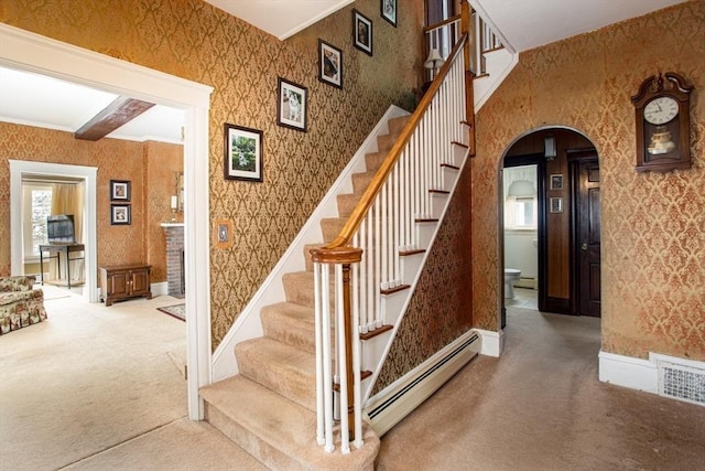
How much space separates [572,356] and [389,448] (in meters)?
2.30

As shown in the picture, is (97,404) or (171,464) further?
(97,404)

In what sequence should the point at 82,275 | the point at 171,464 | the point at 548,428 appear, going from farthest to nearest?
the point at 82,275, the point at 548,428, the point at 171,464

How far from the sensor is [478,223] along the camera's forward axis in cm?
358

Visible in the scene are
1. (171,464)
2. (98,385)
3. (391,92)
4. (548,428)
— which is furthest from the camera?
(391,92)

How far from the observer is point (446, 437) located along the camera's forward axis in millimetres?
2170

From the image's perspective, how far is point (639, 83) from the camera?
9.05 feet

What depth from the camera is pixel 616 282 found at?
2.88 meters

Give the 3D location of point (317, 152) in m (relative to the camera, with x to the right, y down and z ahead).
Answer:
(-0.30, -0.72, 3.17)

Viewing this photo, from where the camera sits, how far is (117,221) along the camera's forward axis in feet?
19.5

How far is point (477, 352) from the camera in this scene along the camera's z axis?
3.51 m

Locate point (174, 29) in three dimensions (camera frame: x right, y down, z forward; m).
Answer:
(-1.08, -1.25, 2.19)

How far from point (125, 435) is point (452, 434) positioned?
198 centimetres

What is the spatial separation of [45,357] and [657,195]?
212 inches

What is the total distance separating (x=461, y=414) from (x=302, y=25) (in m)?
2.90

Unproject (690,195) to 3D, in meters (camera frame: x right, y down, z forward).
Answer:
(2.41, -0.28, 2.58)

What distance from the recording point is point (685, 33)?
2.59 metres

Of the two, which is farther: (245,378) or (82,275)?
(82,275)

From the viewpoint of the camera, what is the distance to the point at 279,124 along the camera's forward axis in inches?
110

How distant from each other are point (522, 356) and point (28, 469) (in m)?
3.65

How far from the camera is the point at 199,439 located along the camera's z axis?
213 centimetres

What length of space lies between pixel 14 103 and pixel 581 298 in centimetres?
751

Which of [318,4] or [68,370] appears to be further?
[68,370]
